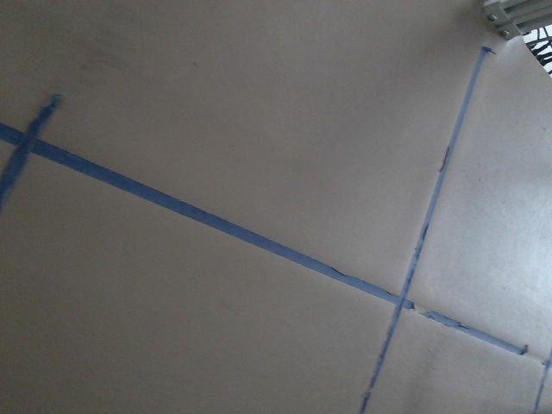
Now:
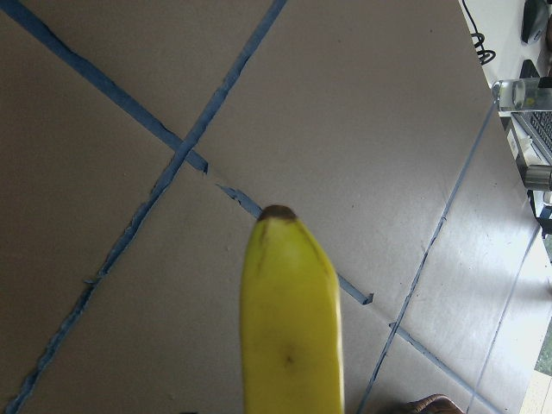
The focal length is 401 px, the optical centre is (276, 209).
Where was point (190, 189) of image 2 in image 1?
[406, 322]
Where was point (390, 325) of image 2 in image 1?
[543, 363]
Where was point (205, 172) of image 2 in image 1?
[413, 309]
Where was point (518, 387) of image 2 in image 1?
out of view
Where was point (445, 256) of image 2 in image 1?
out of view
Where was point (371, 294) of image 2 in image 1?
[526, 345]
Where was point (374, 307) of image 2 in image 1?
[529, 354]
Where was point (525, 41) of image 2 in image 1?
out of view
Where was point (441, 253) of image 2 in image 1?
out of view
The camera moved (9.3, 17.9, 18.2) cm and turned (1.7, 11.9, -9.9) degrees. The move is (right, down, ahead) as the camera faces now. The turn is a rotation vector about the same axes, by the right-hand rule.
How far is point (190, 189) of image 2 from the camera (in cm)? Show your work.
In image 1: (406, 322)
Lens distortion: small
Corrected for the turn = (406, 322) rotated by (-1.7, -11.9, 9.9) degrees = (298, 343)
Shift in y = 343 − 189 = 154 px
Pixels from centre = 343 − 209 = 134 px
Depth = (focal length × move down − pixels from centre × move ahead) / shift = (401 × 17.9 − 134 × 18.2) / 154 = (7177.9 − 2438.8) / 154 = 4739.1 / 154 = 30.8 cm
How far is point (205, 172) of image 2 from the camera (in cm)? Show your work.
In image 1: (413, 309)
Lens distortion: small
Corrected for the turn = (413, 309) rotated by (-1.7, -11.9, 9.9) degrees = (307, 332)
Shift in y = 332 − 172 = 160 px
Pixels from centre = 332 − 209 = 123 px
Depth = (focal length × move down − pixels from centre × move ahead) / shift = (401 × 17.9 − 123 × 18.2) / 160 = (7177.9 − 2238.6) / 160 = 4939.3 / 160 = 30.9 cm
